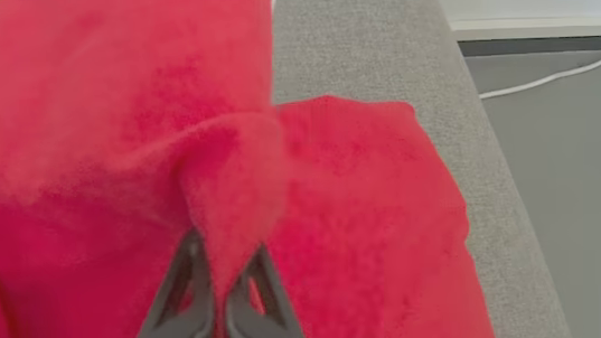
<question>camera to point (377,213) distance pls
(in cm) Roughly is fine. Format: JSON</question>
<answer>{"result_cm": 25}</answer>
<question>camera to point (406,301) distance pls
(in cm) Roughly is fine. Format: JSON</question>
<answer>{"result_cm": 24}</answer>
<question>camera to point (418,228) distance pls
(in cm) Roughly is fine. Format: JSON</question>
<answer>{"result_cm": 25}</answer>
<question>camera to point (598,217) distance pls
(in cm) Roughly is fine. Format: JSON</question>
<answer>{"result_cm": 67}</answer>
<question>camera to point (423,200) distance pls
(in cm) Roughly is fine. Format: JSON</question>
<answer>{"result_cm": 26}</answer>
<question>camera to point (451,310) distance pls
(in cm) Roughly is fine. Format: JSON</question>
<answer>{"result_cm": 24}</answer>
